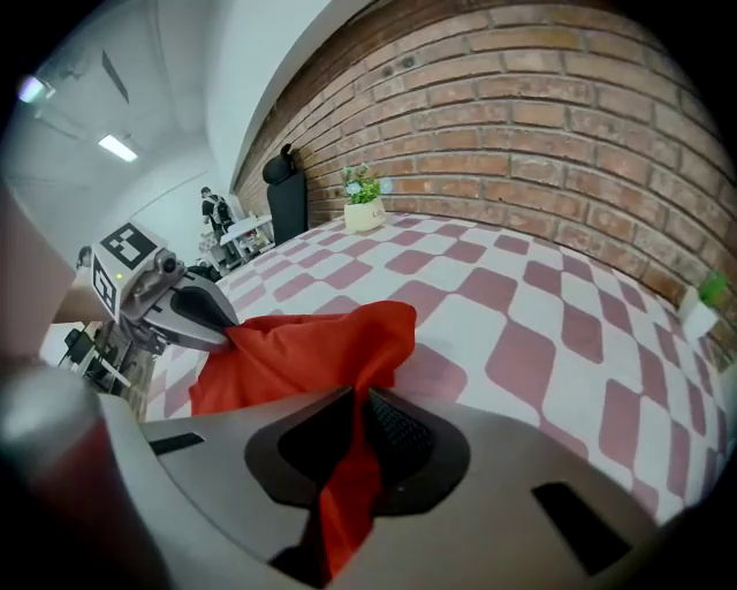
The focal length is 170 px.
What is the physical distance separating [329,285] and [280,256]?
28.0cm

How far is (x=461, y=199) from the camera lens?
15.12 inches

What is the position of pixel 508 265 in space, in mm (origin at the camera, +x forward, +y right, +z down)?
(238, 240, -58)

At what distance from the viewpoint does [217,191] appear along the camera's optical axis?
8.815 feet

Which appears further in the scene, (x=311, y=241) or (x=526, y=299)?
(x=311, y=241)

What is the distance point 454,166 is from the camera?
1.124ft

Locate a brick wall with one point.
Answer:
[553,70]

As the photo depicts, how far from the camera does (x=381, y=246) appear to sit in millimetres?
376

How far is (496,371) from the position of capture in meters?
0.132

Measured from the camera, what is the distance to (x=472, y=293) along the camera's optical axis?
0.699ft

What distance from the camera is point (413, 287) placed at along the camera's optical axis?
0.247 metres

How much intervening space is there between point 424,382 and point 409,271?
183 mm

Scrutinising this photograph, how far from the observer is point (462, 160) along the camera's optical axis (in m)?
0.320

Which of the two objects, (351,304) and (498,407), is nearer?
(498,407)

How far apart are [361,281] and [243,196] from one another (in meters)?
3.404

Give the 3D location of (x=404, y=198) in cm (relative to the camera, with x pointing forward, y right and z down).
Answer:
(50.9, 13.1, -32.9)

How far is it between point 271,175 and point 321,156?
1.285 feet

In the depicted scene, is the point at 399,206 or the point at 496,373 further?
the point at 399,206
